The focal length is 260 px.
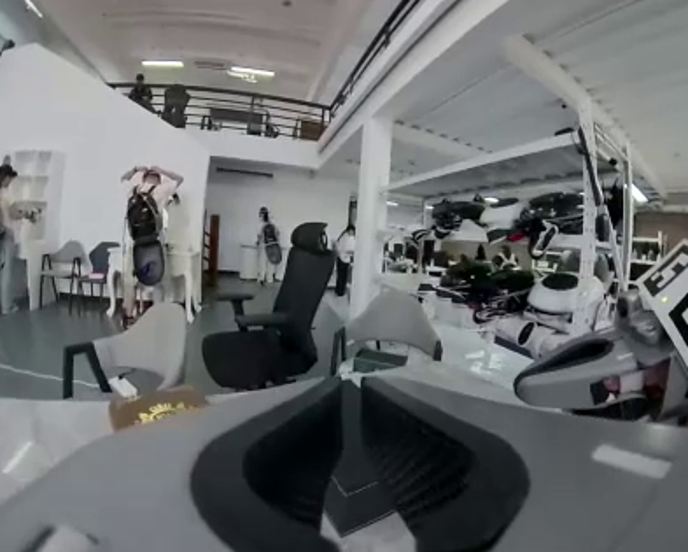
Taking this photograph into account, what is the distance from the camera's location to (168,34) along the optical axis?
4.28 metres

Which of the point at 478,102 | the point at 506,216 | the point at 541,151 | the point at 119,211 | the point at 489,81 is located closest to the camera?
the point at 541,151

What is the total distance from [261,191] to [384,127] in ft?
11.22

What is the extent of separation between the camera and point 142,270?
87.21 inches

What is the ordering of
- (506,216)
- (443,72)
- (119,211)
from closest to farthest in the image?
1. (506,216)
2. (443,72)
3. (119,211)

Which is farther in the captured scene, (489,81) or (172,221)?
(172,221)

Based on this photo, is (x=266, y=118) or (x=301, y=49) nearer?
(x=266, y=118)

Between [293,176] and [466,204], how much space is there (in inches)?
177.49

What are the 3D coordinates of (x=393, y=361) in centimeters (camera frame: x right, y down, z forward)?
(24.5, 43.7, 130.7)

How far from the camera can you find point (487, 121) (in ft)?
8.99

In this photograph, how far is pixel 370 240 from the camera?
2.70m

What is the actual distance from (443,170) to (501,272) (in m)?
0.77

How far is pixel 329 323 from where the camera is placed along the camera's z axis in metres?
3.62

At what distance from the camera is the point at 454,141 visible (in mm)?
3436

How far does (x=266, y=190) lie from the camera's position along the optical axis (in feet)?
17.20

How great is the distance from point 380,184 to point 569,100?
1.99 metres

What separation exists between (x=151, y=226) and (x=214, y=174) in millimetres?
3155

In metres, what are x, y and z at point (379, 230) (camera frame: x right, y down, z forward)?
(0.351, -0.456, 2.606)

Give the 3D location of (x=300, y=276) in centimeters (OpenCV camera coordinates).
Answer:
(-25.3, 0.2, 151.9)

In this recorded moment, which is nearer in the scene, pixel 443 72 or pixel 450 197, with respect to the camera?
pixel 443 72

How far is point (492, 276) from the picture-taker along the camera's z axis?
1457 mm

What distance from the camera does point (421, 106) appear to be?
2595 mm

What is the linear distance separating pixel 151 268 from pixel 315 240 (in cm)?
192.9
